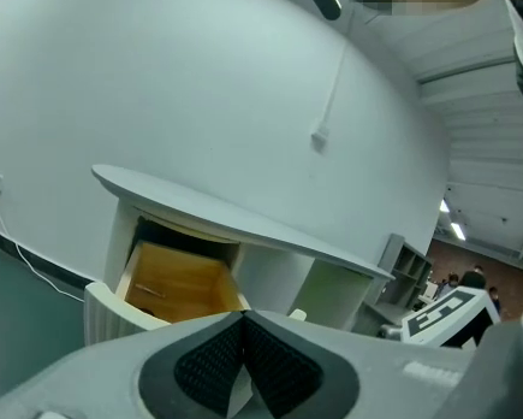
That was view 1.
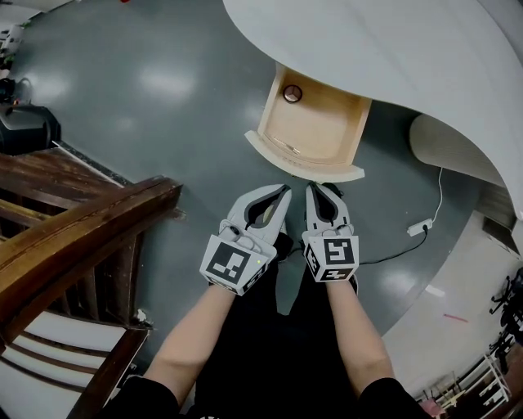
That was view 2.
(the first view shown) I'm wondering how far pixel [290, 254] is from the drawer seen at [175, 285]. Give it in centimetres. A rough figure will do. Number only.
73
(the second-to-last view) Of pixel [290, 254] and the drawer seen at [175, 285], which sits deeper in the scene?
pixel [290, 254]
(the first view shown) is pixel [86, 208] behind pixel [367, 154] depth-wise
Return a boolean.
False
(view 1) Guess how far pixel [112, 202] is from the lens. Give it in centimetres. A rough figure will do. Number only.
70
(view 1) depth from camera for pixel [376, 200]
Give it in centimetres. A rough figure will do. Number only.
122
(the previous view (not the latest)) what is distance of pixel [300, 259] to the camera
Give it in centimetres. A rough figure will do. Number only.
106
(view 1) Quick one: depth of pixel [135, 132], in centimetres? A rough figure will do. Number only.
70
